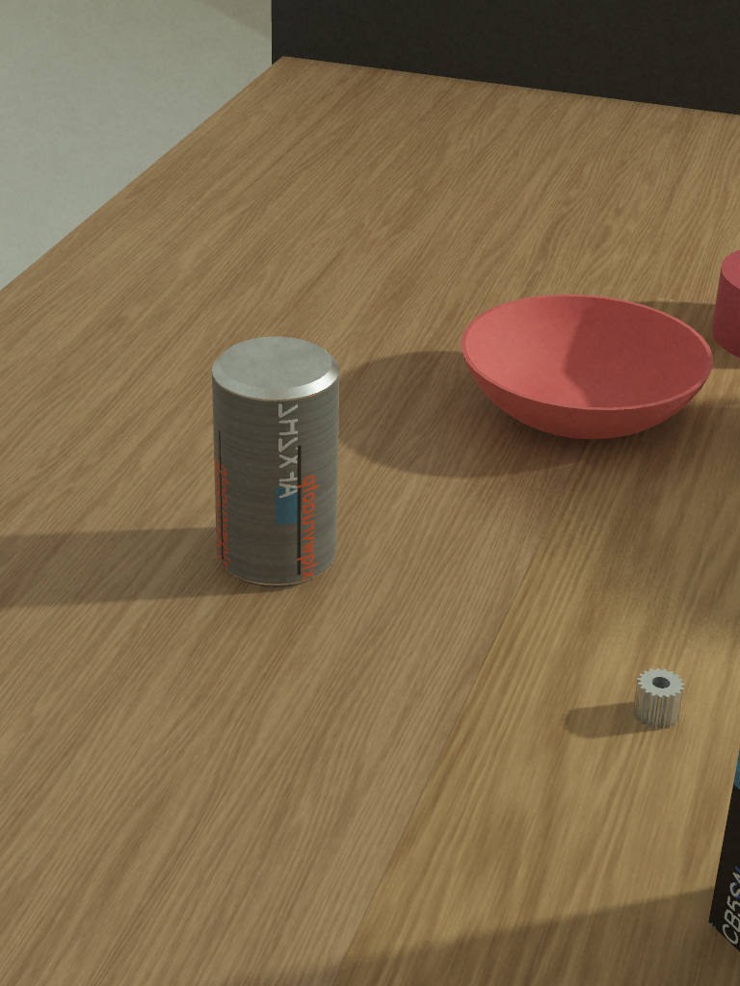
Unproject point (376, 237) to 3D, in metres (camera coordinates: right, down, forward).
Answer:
(0.005, -0.198, 1.332)

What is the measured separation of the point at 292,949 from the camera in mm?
712

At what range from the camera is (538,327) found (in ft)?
3.756

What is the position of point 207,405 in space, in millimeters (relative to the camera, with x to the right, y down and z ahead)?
(-104, -56, 1099)

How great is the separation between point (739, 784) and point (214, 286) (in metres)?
0.676

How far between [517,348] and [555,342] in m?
0.028

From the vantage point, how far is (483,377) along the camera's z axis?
3.435 feet

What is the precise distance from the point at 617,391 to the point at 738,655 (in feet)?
0.908

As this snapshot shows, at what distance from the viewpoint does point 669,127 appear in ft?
5.105

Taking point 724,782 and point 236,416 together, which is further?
point 236,416

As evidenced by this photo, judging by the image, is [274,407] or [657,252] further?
[657,252]

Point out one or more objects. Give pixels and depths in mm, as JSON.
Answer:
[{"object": "can", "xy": [276, 459], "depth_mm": 884}]

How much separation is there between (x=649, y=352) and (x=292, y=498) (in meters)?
0.336

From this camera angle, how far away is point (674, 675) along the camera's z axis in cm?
84.1

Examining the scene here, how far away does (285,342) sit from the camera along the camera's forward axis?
35.83 inches

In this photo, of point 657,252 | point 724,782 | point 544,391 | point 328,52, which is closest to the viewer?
point 724,782

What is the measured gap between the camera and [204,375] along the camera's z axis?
1.134m

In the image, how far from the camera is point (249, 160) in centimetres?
146.2
